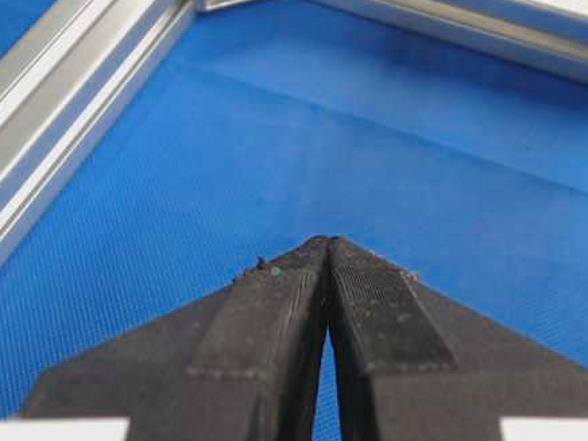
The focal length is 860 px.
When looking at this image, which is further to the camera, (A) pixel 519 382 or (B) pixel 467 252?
(B) pixel 467 252

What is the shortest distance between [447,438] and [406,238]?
203 millimetres

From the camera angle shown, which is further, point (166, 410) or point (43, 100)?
point (43, 100)

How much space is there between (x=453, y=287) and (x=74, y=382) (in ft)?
0.638

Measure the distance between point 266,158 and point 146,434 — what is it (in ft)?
0.727

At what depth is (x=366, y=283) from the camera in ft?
0.386

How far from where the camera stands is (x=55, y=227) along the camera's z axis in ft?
0.878

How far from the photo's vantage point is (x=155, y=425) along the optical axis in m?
0.070

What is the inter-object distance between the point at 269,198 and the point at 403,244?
4.6 centimetres

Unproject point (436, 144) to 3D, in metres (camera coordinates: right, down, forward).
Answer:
(0.049, -0.026, 0.294)

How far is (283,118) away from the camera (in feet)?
0.982

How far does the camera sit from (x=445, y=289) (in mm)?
258

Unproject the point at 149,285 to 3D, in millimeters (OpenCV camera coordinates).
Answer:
(-43, 19, 256)

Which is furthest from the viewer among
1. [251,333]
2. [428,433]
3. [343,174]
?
[343,174]

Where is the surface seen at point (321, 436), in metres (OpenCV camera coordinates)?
(0.007, 0.057, 0.226)

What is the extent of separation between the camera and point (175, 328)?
3.71 inches

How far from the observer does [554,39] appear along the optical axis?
0.305 metres

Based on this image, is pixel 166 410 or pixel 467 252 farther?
pixel 467 252

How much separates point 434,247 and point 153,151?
0.098 meters

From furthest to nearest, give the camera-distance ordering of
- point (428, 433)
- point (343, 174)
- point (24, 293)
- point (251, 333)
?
point (343, 174)
point (24, 293)
point (251, 333)
point (428, 433)

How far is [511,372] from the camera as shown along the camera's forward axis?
3.01 inches

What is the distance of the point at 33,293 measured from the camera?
25.3 centimetres

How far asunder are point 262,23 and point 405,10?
0.054m
